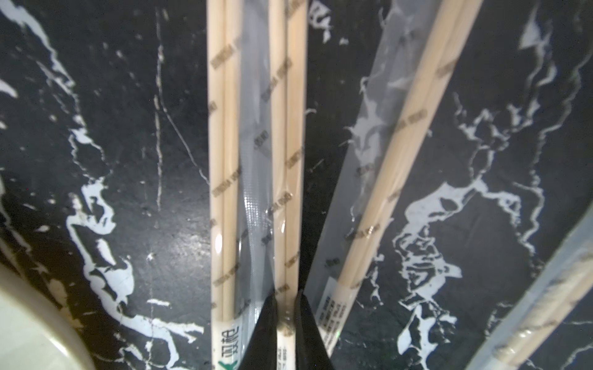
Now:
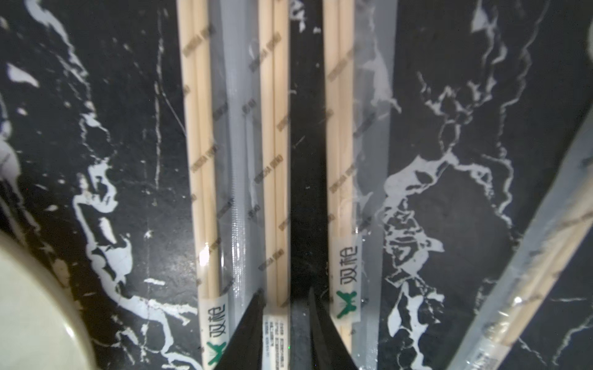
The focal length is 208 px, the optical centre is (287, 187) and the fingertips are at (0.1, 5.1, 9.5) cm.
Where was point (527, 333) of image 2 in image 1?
[536, 354]
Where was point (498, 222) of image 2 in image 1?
[520, 249]
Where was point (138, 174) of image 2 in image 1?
[137, 195]
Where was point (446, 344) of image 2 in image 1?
[454, 361]
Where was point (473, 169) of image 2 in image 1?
[502, 197]
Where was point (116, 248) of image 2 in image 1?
[116, 270]
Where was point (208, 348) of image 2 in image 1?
[219, 366]
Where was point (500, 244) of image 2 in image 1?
[520, 271]
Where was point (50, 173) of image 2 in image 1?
[38, 192]
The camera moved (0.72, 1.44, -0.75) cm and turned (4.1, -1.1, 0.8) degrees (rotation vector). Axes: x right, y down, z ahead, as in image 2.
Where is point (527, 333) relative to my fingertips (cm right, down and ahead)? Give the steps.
Same point in image 1: (536, 354)
Lens distortion: small
Without the rotation = (536, 354) rotated by (-4.1, 1.1, -0.8) degrees = (565, 381)
Parallax in y = 381 − 333 = 48 px
Pixels from centre = 381 − 187 = 194 px
Depth = (focal length × move down − pixels from centre × move ahead) / parallax = (208 × 1.44 − 194 × (-0.75)) / 48 = (299.52 − (-145.5)) / 48 = 445.02 / 48 = 9.3 cm
Right of the camera ≈ 10.8 cm
Down from the camera ≈ 6.1 cm
Offset = (right, down, depth) − fingertips = (10.8, 6.1, 9.3) − (0.1, 5.1, 9.5) = (10.7, 1.0, -0.2) cm
Between the fingers? no
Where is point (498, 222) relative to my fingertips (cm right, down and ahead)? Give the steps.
Same point in image 1: (520, 249)
Lens distortion: small
Without the rotation = (520, 249) rotated by (-4.1, 1.1, -0.8) degrees = (536, 264)
Parallax in y = 264 − 222 = 42 px
Pixels from centre = 264 − 187 = 77 px
Depth = (focal length × move down − pixels from centre × move ahead) / parallax = (208 × 1.44 − 77 × (-0.75)) / 42 = (299.52 − (-57.75)) / 42 = 357.27 / 42 = 8.5 cm
Right of the camera = (x − centre x) × depth / focal length = (498 − 287) × 8.5 / 208 = 8.6 cm
Down from the camera = (y − centre y) × depth / focal length = (222 − 187) × 8.5 / 208 = 1.4 cm
Offset = (right, down, depth) − fingertips = (8.6, 1.4, 8.5) − (0.1, 5.1, 9.5) = (8.5, -3.7, -1.0) cm
Between the fingers? no
